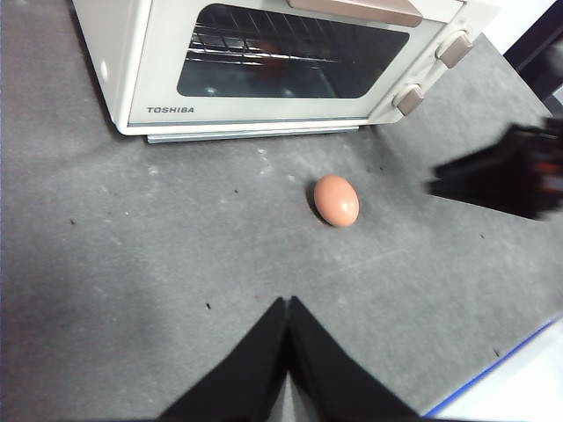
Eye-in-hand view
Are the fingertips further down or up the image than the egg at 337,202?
down
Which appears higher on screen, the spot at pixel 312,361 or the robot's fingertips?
the robot's fingertips
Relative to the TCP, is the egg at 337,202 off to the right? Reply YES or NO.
YES
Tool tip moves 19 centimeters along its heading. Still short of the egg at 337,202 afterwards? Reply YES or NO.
YES
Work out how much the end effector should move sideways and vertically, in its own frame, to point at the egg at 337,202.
5.0 centimeters right, then 6.5 centimeters down
